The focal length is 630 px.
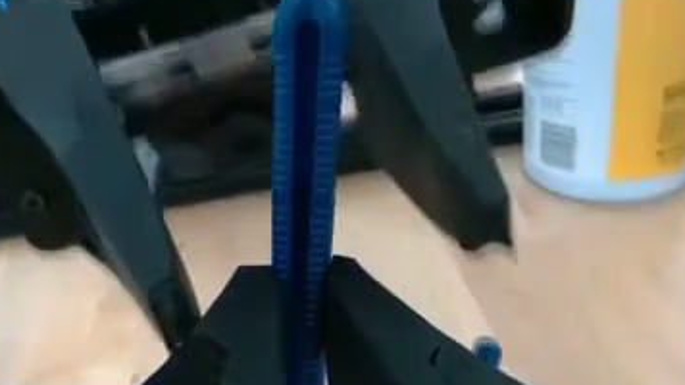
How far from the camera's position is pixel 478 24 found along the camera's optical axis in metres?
0.167

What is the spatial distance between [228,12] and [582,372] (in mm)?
259

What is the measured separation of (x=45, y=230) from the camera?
0.449ft

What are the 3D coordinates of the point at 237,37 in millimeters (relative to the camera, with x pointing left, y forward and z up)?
(26, 148, 38)

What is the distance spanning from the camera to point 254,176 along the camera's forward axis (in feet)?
1.667

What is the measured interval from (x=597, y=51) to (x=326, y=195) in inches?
13.47

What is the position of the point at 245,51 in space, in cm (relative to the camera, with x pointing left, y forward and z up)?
(2.4, 15.1, 3.5)

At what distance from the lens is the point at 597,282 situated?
1.236 feet

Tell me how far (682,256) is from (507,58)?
0.272m

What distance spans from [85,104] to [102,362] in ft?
0.961

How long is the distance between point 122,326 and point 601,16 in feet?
1.124

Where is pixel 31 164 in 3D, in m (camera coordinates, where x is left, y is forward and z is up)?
(0.067, 0.126, 0.006)

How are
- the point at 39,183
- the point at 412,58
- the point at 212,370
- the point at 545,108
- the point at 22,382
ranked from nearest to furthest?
the point at 212,370, the point at 412,58, the point at 39,183, the point at 22,382, the point at 545,108

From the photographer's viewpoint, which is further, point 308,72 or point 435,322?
point 435,322

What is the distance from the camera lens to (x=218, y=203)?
1.646 ft

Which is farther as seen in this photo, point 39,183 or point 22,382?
point 22,382

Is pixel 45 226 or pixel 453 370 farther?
pixel 45 226

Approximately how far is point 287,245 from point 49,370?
1.057ft

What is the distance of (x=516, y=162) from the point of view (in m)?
0.500

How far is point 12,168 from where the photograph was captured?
12.6 centimetres

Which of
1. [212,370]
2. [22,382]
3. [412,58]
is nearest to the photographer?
[212,370]

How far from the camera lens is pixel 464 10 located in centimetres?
16.1

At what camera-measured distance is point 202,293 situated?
0.403m
